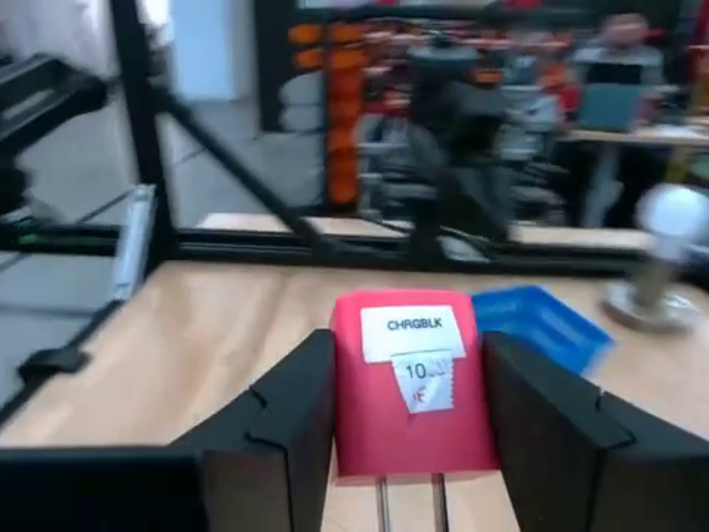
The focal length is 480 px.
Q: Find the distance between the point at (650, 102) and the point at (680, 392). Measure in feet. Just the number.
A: 6.5
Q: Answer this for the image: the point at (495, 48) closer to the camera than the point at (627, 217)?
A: Yes
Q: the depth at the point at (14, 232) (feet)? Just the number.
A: 2.2
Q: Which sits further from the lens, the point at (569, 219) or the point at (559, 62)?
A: point at (569, 219)
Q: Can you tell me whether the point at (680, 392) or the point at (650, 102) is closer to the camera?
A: point at (680, 392)
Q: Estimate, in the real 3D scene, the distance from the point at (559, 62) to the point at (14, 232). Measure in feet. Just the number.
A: 6.4
